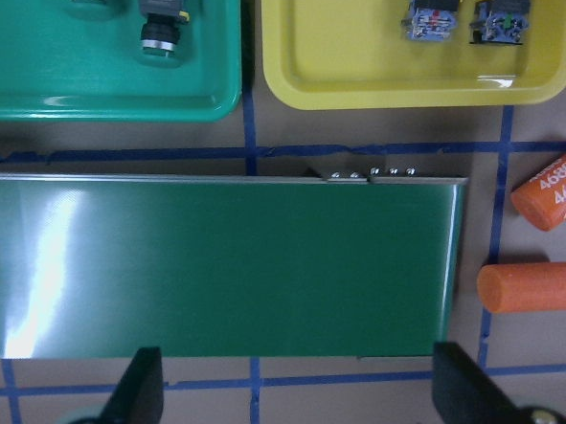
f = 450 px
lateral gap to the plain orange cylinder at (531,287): Right by 23.9cm
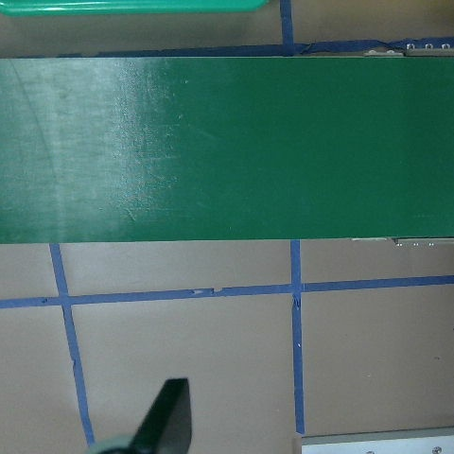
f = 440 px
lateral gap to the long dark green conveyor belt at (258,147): Left by 3.7cm
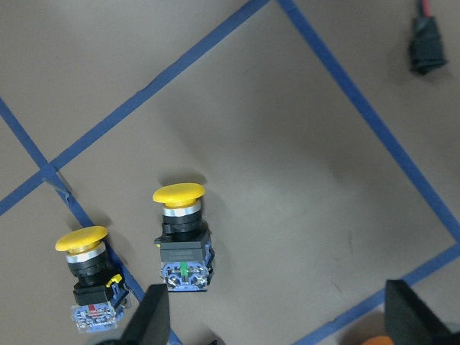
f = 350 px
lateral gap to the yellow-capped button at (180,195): Left by 6.1cm
